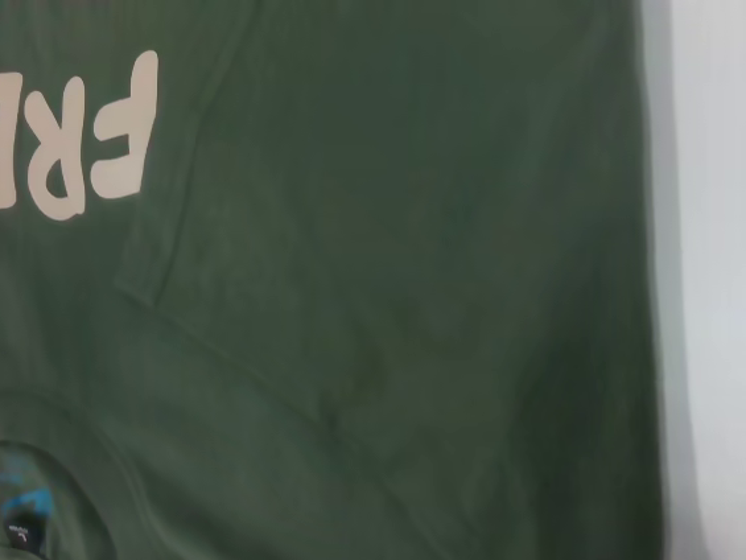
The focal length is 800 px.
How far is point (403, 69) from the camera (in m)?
0.22
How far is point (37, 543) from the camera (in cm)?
32.0
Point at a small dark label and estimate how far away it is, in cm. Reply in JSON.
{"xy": [25, 527], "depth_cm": 32.4}
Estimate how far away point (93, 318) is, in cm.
29.7
